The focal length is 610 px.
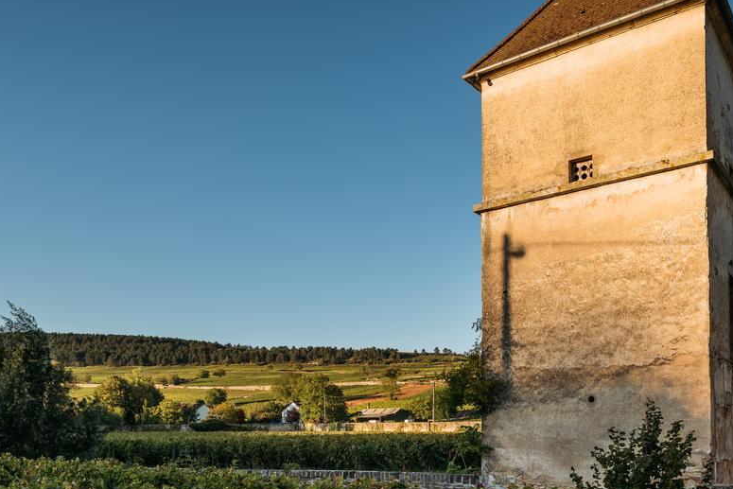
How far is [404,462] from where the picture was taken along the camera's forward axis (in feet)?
60.4

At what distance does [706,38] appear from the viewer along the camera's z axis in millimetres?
9925

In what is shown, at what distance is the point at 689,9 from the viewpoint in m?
9.98

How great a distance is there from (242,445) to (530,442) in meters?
16.6

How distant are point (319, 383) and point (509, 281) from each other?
6133cm

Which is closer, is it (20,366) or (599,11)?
(599,11)

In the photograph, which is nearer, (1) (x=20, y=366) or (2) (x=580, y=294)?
(2) (x=580, y=294)

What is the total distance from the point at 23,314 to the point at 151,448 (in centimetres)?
1272

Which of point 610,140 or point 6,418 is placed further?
point 6,418

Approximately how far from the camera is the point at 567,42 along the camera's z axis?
1134 centimetres

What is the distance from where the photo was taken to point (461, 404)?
1194cm

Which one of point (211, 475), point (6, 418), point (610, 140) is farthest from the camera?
point (6, 418)

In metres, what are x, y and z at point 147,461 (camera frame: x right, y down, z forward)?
(-9.98, 9.89, 28.97)

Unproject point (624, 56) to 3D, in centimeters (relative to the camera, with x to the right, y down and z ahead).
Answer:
(468, -341, 1070)

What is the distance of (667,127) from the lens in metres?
10.0

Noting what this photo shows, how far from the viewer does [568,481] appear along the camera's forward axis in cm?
1039

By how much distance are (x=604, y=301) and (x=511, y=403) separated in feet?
8.64

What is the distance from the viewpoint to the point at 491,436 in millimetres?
11525

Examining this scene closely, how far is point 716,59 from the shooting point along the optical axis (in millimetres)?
10590

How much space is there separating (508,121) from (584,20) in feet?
7.79

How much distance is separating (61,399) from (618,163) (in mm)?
15923

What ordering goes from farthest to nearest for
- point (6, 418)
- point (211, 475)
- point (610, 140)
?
point (6, 418)
point (610, 140)
point (211, 475)

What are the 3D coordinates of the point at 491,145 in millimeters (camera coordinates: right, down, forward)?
(2588, -2052, 12432)
